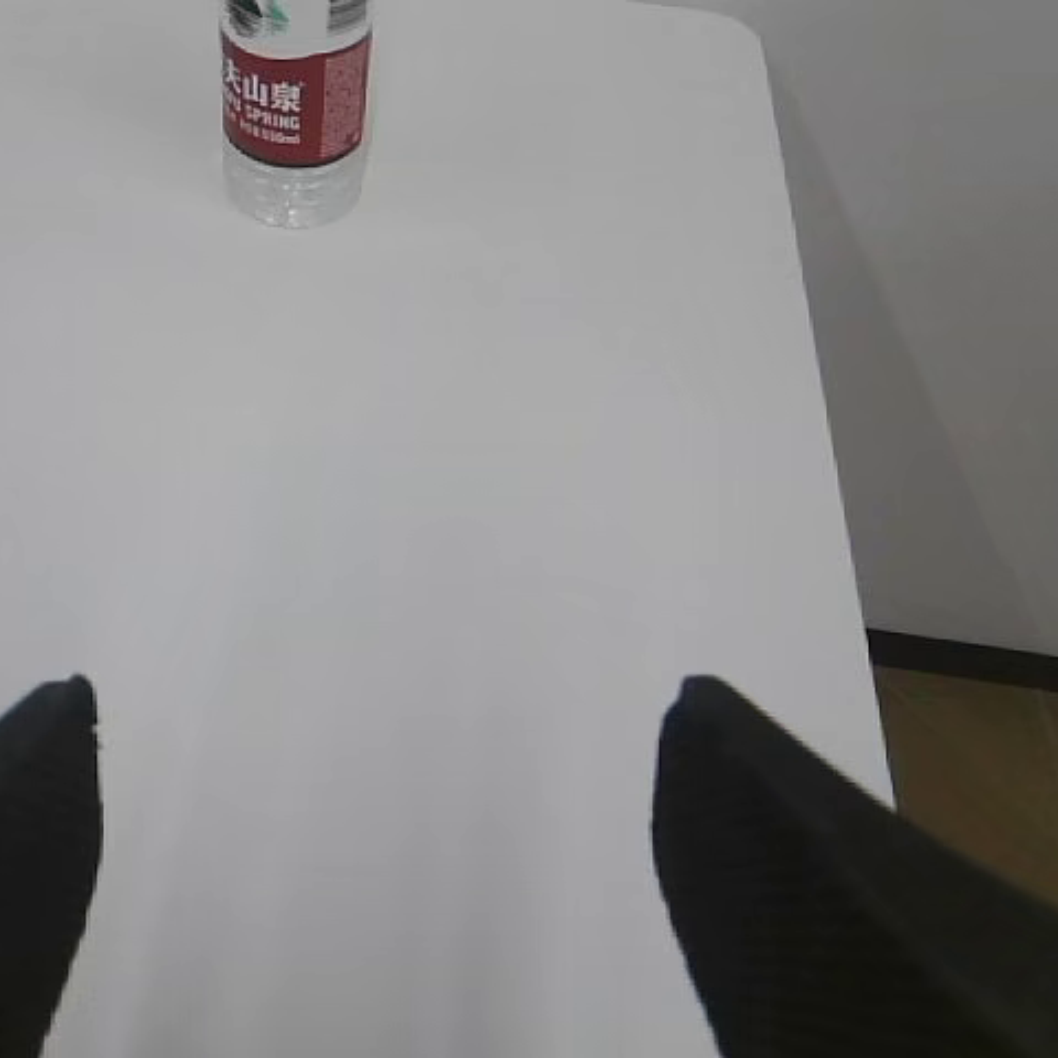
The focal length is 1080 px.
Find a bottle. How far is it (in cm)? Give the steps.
Position in the image: (296, 113)
Endpoints: (221, 114), (366, 114)
Span in pixels = 366 − 221 = 145 px
Real span ≈ 6.2 cm
Distance = focal length × real span ÷ span in pixels = 1080 × 6.2 ÷ 145 = 46.2 cm
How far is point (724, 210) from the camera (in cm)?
52.8
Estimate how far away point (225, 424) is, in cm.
41.8
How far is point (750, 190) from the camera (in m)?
0.538
